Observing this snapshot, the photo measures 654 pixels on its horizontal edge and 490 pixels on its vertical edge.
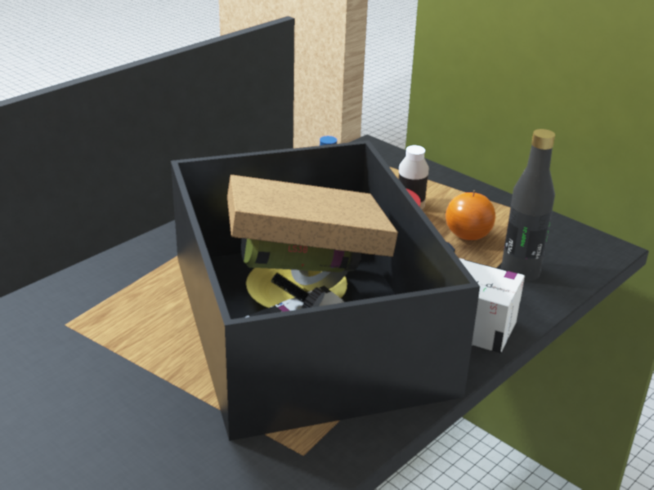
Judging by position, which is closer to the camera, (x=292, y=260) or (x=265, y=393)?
(x=265, y=393)

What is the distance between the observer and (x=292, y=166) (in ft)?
4.40

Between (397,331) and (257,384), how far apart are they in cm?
17.2

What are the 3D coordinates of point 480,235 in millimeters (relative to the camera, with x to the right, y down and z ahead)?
(243, -15, 1424)

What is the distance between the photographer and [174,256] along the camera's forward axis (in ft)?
4.55

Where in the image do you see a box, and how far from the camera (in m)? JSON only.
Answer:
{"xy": [308, 216], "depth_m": 1.103}

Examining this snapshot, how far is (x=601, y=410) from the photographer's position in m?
1.82

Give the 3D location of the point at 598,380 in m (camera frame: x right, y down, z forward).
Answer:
(0.542, 0.271, 1.800)

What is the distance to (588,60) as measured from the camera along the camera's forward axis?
5.091 feet

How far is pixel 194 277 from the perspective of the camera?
1189 millimetres

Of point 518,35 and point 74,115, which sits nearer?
point 74,115

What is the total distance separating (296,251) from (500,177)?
733 millimetres

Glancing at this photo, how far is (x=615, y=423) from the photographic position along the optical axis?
1.81 metres

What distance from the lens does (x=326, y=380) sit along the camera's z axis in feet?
3.44

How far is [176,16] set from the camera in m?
4.55

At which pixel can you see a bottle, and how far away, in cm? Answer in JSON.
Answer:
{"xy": [414, 172], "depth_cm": 148.8}

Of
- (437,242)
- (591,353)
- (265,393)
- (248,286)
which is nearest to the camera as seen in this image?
(265,393)

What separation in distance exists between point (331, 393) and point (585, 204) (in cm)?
80.6

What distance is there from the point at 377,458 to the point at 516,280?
333mm
